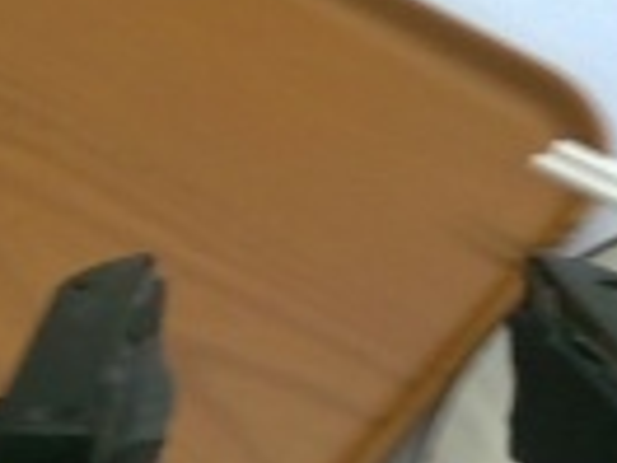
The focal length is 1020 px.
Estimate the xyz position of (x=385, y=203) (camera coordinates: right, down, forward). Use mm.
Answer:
(19, -7, 262)

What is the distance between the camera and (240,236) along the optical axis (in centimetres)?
25.6

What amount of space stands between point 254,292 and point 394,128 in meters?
0.064

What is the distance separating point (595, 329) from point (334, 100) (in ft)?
0.667

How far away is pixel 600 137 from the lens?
0.866 feet

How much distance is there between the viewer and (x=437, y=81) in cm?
28.7

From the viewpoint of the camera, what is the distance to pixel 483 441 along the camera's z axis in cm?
20.1

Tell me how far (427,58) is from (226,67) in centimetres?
5.7

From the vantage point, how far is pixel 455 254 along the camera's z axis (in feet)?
0.827

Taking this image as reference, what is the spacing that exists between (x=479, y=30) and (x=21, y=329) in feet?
0.484

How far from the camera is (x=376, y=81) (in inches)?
11.34

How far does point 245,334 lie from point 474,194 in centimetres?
7.1

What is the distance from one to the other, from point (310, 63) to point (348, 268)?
72mm

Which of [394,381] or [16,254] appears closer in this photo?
[394,381]

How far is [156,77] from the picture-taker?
29.1cm

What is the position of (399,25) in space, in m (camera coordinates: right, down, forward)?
(0.026, -0.059, 0.297)

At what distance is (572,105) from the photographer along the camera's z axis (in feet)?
0.890

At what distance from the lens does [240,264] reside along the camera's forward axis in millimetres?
252

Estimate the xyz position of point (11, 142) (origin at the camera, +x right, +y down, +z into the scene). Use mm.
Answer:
(-82, -24, 277)
